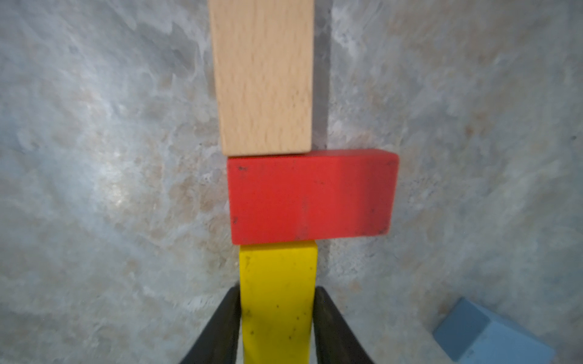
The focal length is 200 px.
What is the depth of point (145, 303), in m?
0.093
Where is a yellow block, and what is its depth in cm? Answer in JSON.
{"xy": [278, 267], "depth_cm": 7.7}
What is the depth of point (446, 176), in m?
0.095
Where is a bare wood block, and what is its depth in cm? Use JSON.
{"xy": [262, 32], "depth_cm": 5.9}
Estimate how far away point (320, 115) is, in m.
0.080
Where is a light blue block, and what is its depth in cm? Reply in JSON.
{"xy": [478, 338], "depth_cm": 10.5}
